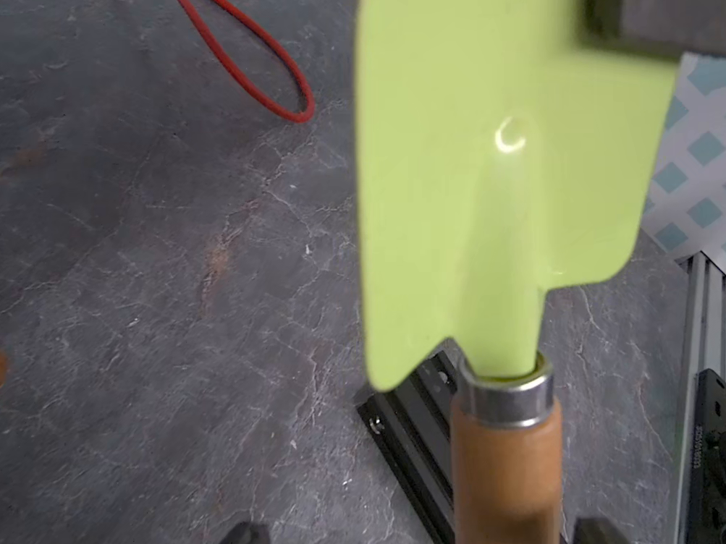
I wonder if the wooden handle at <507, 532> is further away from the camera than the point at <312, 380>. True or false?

False.

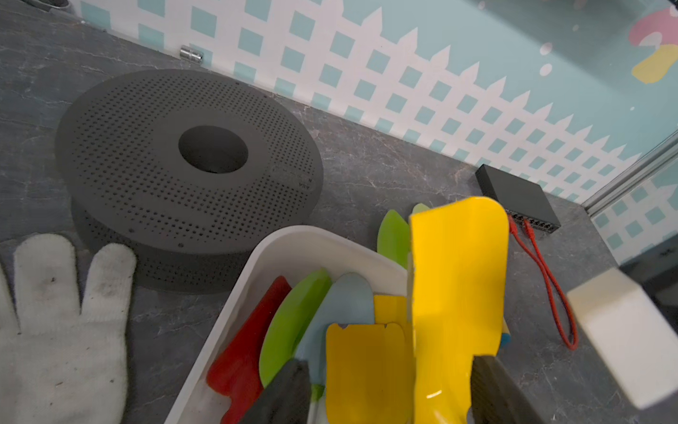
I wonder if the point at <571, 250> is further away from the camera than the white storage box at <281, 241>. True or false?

True.

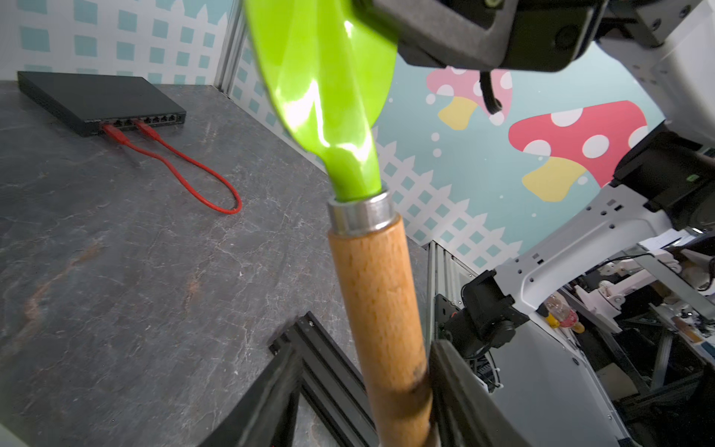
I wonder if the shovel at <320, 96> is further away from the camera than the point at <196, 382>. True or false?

False.

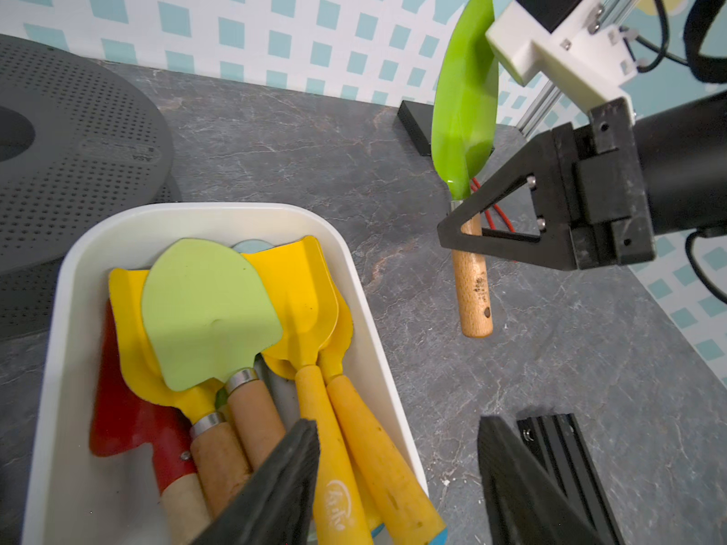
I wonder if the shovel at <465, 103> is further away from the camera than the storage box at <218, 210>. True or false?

False.

